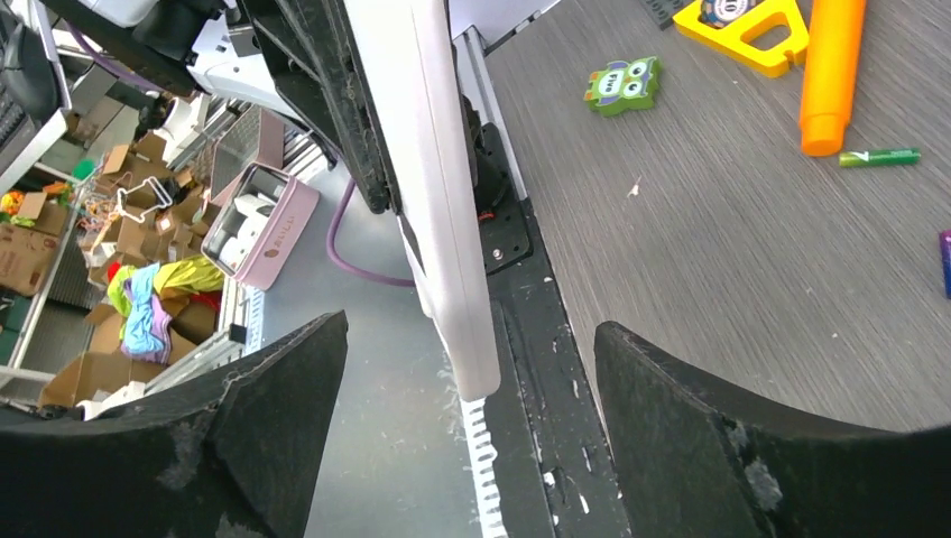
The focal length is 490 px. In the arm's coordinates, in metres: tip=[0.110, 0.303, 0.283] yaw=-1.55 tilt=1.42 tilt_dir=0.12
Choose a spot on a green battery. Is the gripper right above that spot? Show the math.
Green battery: pixel (879, 157)
Where the gripper would land: (468, 325)
Gap right in the picture ~ 0.170 m
Gap up in the picture ~ 0.174 m
Picture right, in the arm's axes = (cos(yaw), sin(yaw)) = (cos(-1.55), sin(-1.55)) = (0.021, -1.000)
Picture up, in the arm's axes = (-sin(yaw), cos(yaw)) = (1.000, 0.021)
Move = gap right * picture right + gap up * picture up = 0.170 * (0.021, -1.000) + 0.174 * (1.000, 0.021) = (0.178, -0.166) m
Goal = tip + move = (0.110, 0.303) + (0.178, -0.166) = (0.288, 0.137) m
Length of the move = sqrt(0.178**2 + (-0.166)**2) = 0.243 m
Lined up (within 0.02 m)? 0.243 >= 0.02, so no
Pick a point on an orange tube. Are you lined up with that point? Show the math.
Orange tube: pixel (813, 123)
Where the gripper would land: (468, 325)
Gap right in the picture ~ 0.140 m
Gap up in the picture ~ 0.207 m
Picture right, in the arm's axes = (cos(yaw), sin(yaw)) = (cos(-1.55), sin(-1.55)) = (0.021, -1.000)
Picture up, in the arm's axes = (-sin(yaw), cos(yaw)) = (1.000, 0.021)
Move = gap right * picture right + gap up * picture up = 0.140 * (0.021, -1.000) + 0.207 * (1.000, 0.021) = (0.210, -0.136) m
Goal = tip + move = (0.110, 0.303) + (0.210, -0.136) = (0.320, 0.167) m
Length of the move = sqrt(0.210**2 + (-0.136)**2) = 0.250 m
Lined up (within 0.02 m)? 0.250 >= 0.02, so no
